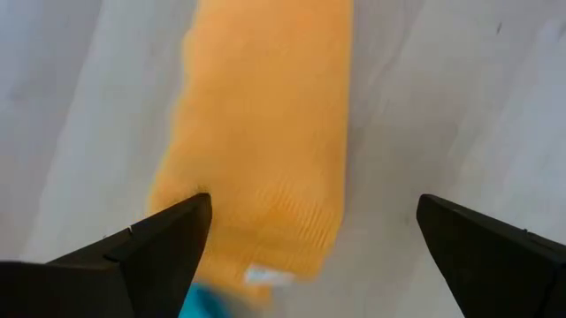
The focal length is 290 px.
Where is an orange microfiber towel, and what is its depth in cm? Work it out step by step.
Pixel: (256, 151)
Edge pixels: (169, 145), (345, 153)
Size in the image = √((345 - 169)² + (153 - 145)²) = 176 px
True size ≈ 8.0 cm
Depth = focal length · true size / size in the image = 290 · 8.0 / 176 = 13.2 cm
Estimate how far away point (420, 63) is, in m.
0.126
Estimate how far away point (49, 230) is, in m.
0.147
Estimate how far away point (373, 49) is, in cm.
12.7
